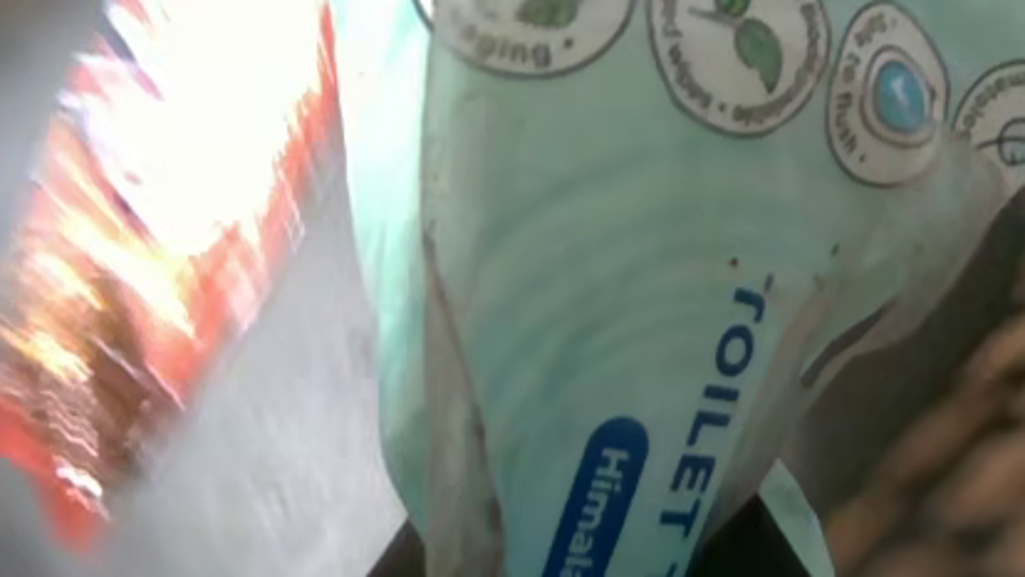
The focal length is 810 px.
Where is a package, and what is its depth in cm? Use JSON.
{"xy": [159, 226], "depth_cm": 19.9}
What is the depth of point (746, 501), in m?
0.068
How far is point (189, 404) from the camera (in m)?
0.205
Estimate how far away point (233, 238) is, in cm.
20.2
